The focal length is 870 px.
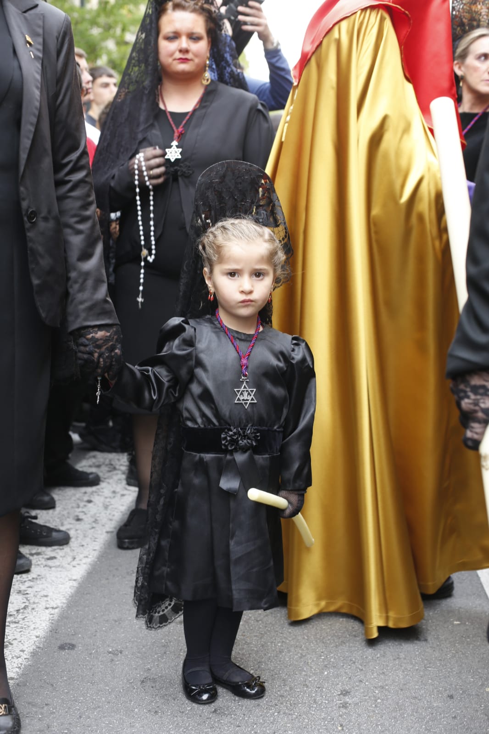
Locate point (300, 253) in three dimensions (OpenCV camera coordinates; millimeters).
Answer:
(202, -407, 3141)

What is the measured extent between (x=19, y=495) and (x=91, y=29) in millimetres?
17053

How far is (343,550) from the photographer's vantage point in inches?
122

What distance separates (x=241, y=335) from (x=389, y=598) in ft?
3.58

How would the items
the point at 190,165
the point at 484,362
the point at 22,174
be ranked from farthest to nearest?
the point at 190,165 → the point at 22,174 → the point at 484,362

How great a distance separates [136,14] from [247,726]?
735 inches

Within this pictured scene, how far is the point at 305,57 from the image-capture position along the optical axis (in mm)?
3135

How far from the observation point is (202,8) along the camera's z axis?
3.66 m

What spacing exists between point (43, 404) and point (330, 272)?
113 centimetres

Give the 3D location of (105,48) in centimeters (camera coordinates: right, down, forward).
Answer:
(-285, -653, 1795)

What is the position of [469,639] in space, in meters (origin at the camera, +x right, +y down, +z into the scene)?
(0.79, 0.95, 3.05)

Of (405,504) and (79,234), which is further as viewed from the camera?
(405,504)

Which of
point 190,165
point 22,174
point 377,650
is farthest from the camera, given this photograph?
point 190,165

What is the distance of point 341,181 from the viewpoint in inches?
120

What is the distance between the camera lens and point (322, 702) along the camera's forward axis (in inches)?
103

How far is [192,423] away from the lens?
255 cm

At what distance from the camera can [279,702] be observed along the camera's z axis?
263 centimetres

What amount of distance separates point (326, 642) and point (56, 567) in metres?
1.27

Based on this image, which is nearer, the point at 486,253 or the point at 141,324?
the point at 486,253

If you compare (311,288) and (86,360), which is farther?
(311,288)

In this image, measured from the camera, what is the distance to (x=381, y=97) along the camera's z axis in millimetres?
2979

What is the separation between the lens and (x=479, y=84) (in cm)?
443

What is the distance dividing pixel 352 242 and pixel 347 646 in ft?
4.52
